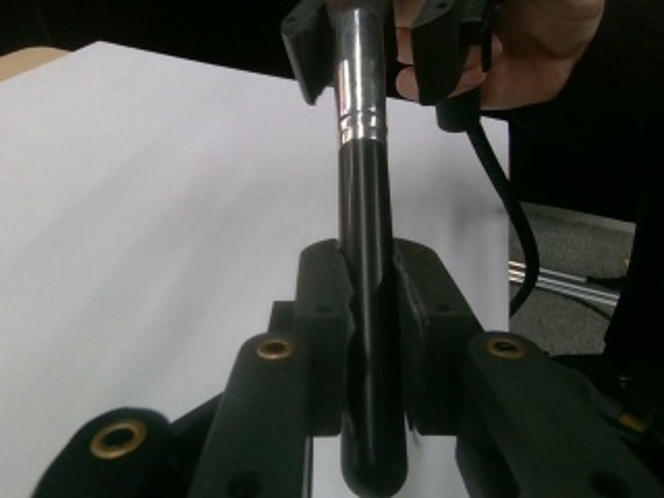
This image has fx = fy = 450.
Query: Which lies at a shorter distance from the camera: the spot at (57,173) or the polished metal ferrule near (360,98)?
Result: Should be the polished metal ferrule near (360,98).
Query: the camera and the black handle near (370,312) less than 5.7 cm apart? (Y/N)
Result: N
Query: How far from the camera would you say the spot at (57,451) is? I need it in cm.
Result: I'd say 18.4 cm.
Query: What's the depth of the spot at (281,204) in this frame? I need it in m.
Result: Its depth is about 0.332 m.
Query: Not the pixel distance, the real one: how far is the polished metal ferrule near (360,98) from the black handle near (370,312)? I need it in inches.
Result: About 1.9 in.
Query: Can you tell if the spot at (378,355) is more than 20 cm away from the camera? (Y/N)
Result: N
